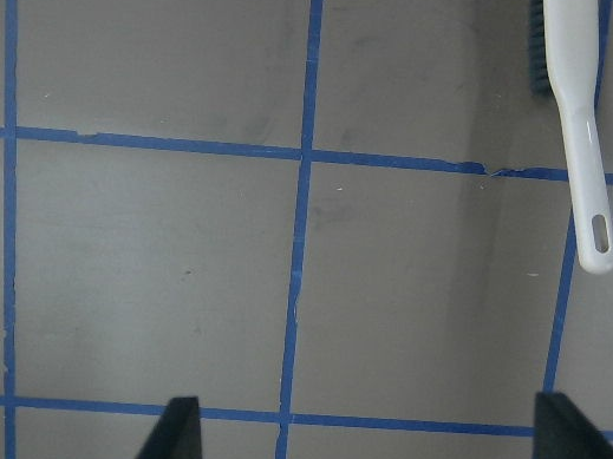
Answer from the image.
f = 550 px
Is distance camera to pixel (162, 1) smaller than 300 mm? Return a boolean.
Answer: false
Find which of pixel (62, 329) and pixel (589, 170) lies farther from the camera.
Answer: pixel (62, 329)
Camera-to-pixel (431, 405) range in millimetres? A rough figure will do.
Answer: 504 mm
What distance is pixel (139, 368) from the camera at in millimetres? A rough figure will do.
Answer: 499 mm
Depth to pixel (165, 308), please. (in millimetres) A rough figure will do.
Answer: 488 mm
